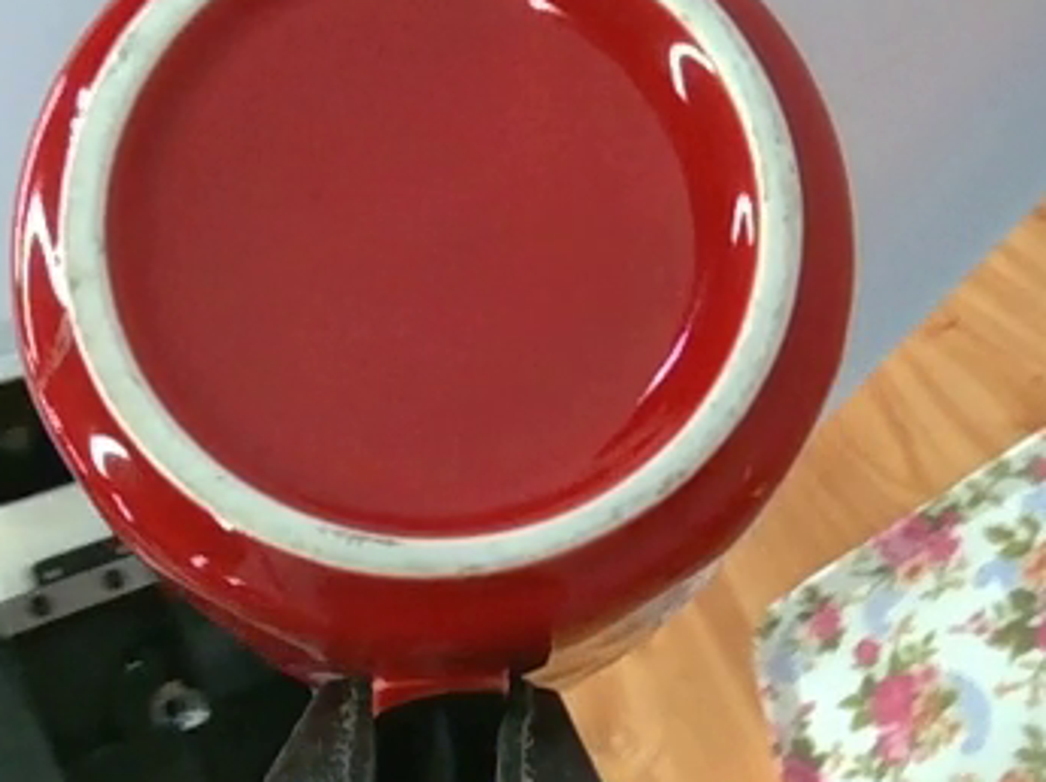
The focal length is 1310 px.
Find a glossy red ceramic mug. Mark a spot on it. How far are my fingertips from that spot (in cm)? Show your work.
Where the fingertips would meet: pixel (386, 705), depth ≈ 14.9 cm
Glossy red ceramic mug: pixel (438, 207), depth ≈ 12.1 cm
Ahead = object depth − fingertip depth = 12.1 − 14.9 = -2.8 cm
Right of the fingertips ≈ 0.6 cm
Down from the fingertips ≈ -4.9 cm
Straight-line distance = √(ahead² + right² + down²) = √((-2.8)² + 0.6² + (-4.9)²) = 5.7 cm
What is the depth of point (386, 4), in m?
0.123
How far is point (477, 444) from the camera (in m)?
0.117
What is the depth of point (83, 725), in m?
0.327
